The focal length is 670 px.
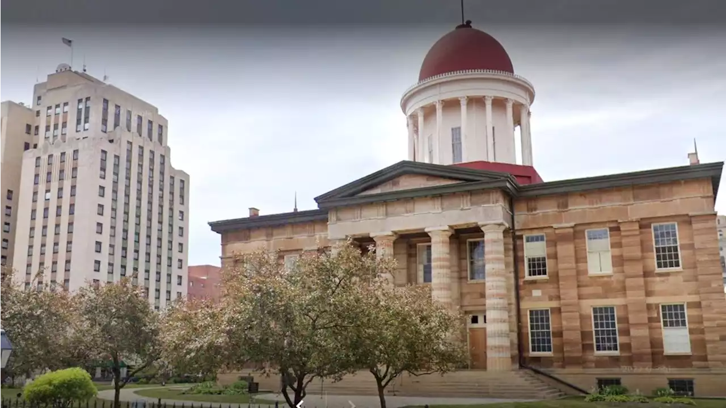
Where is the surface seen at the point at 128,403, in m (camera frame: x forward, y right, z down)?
(28.62, -10.02, 8.50)

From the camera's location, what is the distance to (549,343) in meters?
40.0

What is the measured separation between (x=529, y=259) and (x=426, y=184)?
309 inches

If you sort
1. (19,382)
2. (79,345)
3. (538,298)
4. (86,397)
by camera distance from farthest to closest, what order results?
(19,382) → (538,298) → (79,345) → (86,397)

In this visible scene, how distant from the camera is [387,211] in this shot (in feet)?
141

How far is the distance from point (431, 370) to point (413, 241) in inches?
574

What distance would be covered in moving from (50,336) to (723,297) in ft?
116

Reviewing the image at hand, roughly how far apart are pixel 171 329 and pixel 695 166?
95.2 ft

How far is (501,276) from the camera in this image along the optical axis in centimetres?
3928

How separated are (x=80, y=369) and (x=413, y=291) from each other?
14.4m

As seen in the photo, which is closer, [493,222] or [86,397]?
[86,397]

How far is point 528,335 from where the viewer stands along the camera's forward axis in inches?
1590

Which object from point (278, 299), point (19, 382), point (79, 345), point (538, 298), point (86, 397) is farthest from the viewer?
point (19, 382)

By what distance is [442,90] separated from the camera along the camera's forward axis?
170ft

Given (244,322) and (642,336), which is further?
(642,336)

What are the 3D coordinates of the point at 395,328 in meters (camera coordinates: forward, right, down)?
(25.59, 1.22, 4.74)

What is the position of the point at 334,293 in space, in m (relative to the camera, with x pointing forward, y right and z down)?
(23.19, -0.99, 3.10)

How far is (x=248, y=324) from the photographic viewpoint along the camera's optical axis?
72.6 feet

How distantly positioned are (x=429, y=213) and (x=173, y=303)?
1608 centimetres

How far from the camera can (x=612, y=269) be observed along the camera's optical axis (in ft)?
129

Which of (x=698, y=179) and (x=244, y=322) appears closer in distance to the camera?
(x=244, y=322)

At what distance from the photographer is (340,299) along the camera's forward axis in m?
22.8

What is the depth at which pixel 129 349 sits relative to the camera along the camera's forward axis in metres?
34.4
